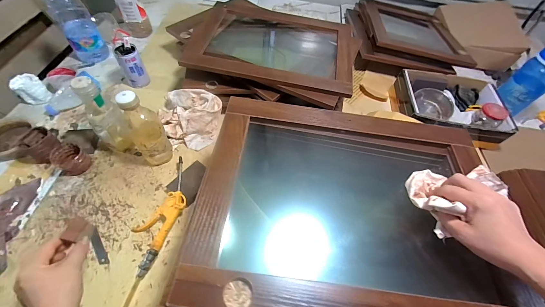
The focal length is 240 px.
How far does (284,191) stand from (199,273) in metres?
0.334

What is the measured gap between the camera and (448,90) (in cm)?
81.3

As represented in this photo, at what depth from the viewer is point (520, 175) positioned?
64.8 cm

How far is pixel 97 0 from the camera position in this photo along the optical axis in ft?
4.290

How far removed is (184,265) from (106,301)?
307 millimetres

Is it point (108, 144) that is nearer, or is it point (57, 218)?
point (57, 218)

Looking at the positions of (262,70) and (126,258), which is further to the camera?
(262,70)

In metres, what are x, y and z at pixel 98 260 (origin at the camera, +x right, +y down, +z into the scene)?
(-0.360, 0.221, 0.486)

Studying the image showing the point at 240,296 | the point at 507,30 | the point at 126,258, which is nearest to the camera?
the point at 240,296

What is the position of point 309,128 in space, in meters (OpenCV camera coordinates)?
(0.070, -0.048, 0.445)

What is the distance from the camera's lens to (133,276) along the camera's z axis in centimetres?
47.6

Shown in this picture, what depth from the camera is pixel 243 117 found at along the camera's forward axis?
427mm

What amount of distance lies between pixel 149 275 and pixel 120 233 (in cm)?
12.1

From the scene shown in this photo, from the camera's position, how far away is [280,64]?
1.345m

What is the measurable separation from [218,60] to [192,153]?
0.856ft

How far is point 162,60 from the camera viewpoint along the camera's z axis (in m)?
0.862

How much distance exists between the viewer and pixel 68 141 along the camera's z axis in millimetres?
590

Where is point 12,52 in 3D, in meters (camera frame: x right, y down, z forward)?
(-1.043, -0.404, 0.944)

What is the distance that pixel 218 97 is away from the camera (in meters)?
0.680

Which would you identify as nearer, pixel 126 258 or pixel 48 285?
pixel 48 285

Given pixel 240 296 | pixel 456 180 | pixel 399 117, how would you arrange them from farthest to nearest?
pixel 399 117
pixel 456 180
pixel 240 296

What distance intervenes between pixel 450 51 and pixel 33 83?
1.469 metres

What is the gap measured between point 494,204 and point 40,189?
2.902 ft
